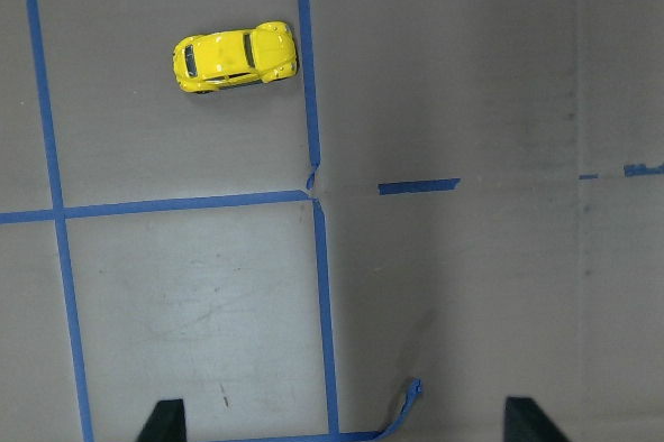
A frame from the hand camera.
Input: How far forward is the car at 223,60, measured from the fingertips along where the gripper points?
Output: 29 cm
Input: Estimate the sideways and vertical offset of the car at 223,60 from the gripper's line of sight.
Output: Left 8 cm / up 16 cm
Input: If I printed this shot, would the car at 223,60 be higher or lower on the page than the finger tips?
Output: Higher
